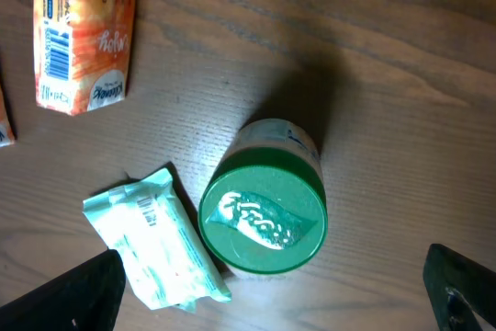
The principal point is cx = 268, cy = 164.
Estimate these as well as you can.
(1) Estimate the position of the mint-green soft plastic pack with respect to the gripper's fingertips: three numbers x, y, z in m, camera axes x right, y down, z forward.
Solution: [-0.105, 0.005, 0.142]
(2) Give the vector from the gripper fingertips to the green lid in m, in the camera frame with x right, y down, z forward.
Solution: [-0.002, -0.007, 0.055]
